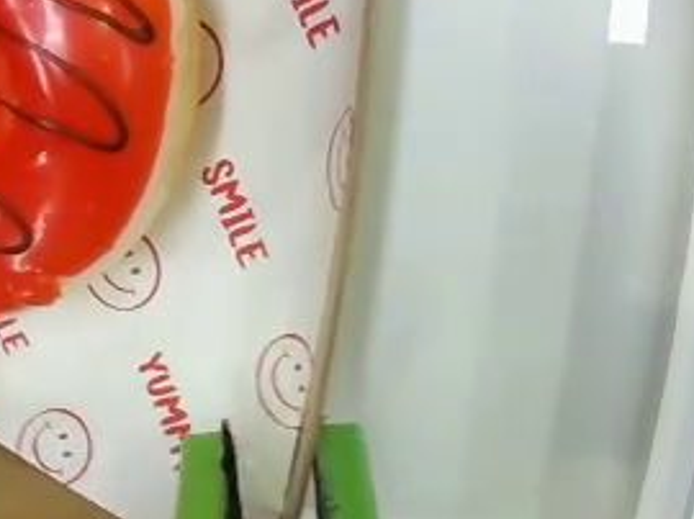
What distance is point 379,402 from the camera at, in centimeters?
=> 17.4
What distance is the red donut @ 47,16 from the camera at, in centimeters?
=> 13.8
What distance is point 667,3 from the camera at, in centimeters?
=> 14.3
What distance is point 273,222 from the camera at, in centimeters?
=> 17.2
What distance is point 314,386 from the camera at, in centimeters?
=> 16.0
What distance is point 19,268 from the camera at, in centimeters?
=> 15.2
